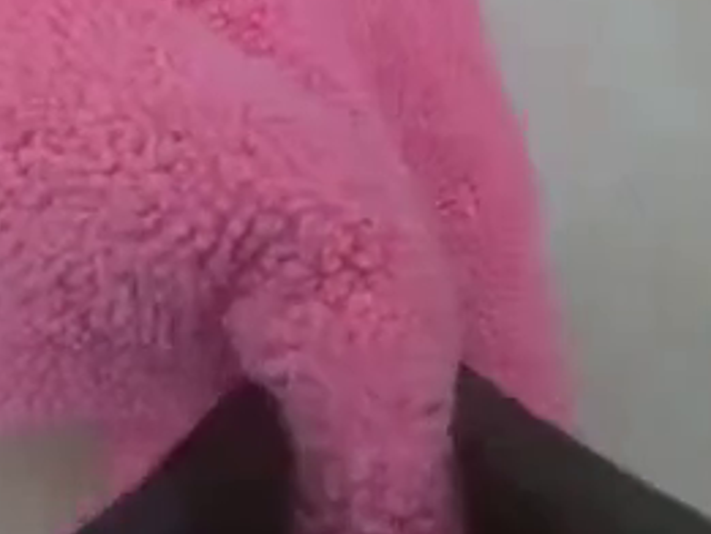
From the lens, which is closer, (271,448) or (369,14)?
(271,448)

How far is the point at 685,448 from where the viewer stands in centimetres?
14.9

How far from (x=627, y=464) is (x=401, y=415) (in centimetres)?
7.3

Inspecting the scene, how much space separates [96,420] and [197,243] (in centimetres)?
3.5

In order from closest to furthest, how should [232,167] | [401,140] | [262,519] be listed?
[262,519], [232,167], [401,140]

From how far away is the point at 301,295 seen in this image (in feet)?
0.309

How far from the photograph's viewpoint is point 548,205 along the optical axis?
0.150 m

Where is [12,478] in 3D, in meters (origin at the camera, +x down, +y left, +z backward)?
(0.036, 0.058, -0.146)

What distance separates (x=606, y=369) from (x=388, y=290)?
6.6 centimetres

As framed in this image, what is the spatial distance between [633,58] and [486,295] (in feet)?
0.164

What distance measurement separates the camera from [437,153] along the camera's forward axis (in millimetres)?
140

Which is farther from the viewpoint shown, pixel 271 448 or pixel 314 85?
pixel 314 85

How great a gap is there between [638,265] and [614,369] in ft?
0.057

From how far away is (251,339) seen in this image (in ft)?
0.307

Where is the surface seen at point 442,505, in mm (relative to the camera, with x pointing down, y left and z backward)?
(22, -8, -85)

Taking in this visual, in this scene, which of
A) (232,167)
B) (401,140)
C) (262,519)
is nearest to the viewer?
(262,519)

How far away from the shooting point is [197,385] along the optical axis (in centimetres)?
11.2

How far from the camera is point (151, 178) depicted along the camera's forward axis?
0.099 meters

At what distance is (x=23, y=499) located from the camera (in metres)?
0.146

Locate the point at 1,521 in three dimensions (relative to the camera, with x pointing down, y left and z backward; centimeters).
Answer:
(4.2, 5.9, -14.3)

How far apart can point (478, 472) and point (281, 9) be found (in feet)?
0.236

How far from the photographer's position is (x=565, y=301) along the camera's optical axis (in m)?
0.149
